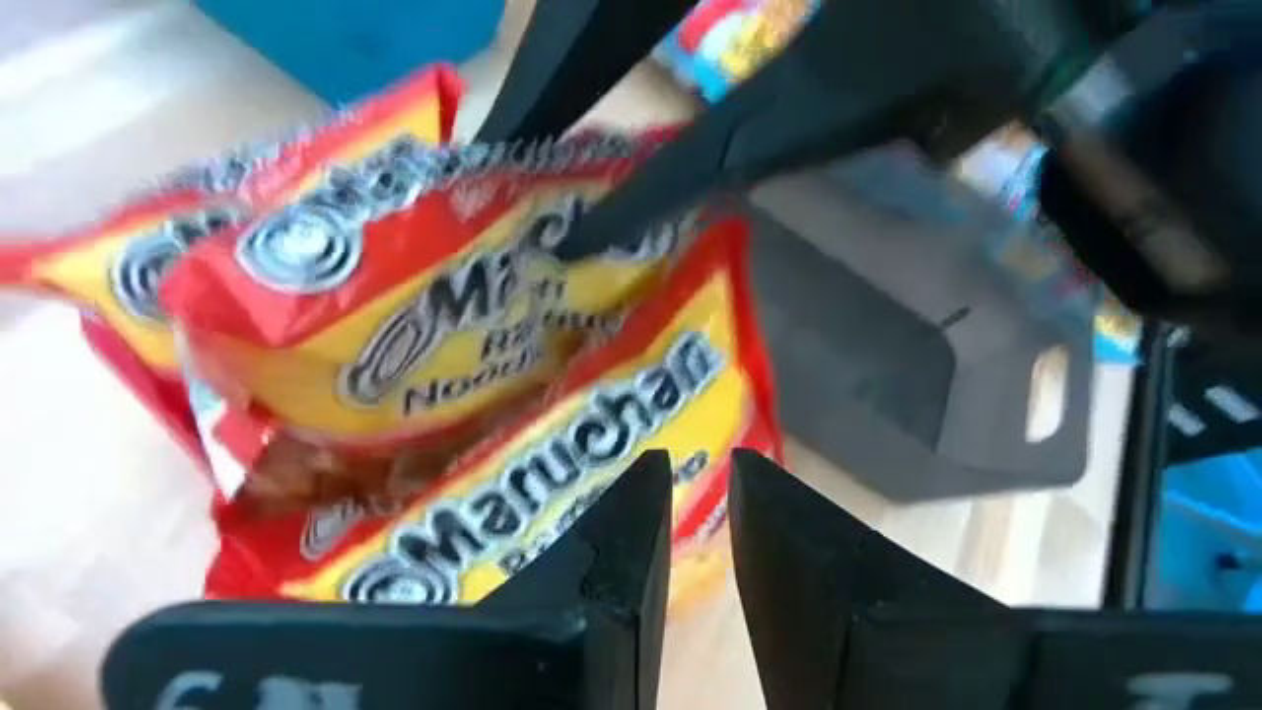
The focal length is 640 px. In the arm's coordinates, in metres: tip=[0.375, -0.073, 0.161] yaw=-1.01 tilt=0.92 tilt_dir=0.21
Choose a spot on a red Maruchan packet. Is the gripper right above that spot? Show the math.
Red Maruchan packet: pixel (667, 387)
Where the gripper would land: (492, 599)
Gap right in the picture: about 0.009 m
Gap up in the picture: about 0.031 m
Picture right, in the arm's axes = (cos(yaw), sin(yaw)) = (cos(-1.01), sin(-1.01)) = (0.532, -0.847)
Picture up, in the arm's axes = (-sin(yaw), cos(yaw)) = (0.847, 0.532)
Move = gap right * picture right + gap up * picture up = 0.009 * (0.532, -0.847) + 0.031 * (0.847, 0.532) = (0.031, 0.009) m
Goal = tip + move = (0.375, -0.073) + (0.031, 0.009) = (0.406, -0.064) m
Length of the move = sqrt(0.031^2 + 0.009^2) = 0.032 m
Lined up (within 0.02 m)? 0.032 >= 0.02, so no
